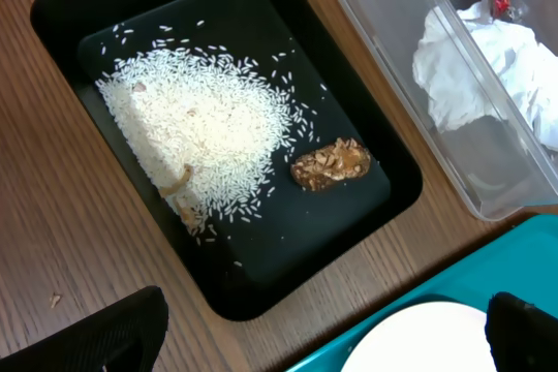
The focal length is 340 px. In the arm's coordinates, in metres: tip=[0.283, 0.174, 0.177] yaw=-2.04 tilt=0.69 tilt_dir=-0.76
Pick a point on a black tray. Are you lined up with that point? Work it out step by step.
Black tray: at (338, 223)
Where the gripper would land, going straight down: (274, 273)
Gap right in the picture ≈ 0.051 m
Gap up in the picture ≈ 0.041 m
Picture right, in the arm's axes = (cos(yaw), sin(yaw)) = (cos(-2.04), sin(-2.04)) = (-0.452, -0.892)
Picture up, in the arm's axes = (-sin(yaw), cos(yaw)) = (0.892, -0.452)
Move = gap right × picture right + gap up × picture up = 0.051 × (-0.452, -0.892) + 0.041 × (0.892, -0.452) = (0.014, -0.064) m
New position = tip + move = (0.283, 0.174) + (0.014, -0.064) = (0.297, 0.110) m
Distance to move = √(0.014² + (-0.064)²) = 0.066 m
Lined up (within 0.02 m)? 0.066 ≥ 0.02, so no
